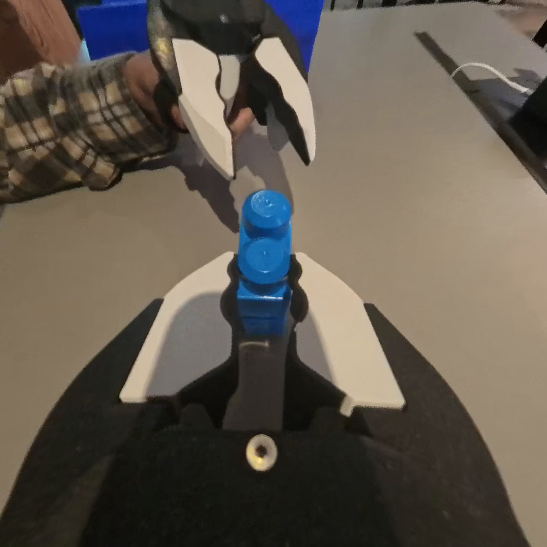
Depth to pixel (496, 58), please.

42.0 cm

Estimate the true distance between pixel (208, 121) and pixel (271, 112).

7.3 cm

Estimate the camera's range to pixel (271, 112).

20.4 cm

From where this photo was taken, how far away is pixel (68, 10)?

147.4 cm

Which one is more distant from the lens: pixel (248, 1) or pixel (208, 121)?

pixel (248, 1)

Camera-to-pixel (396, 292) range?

22.9 cm

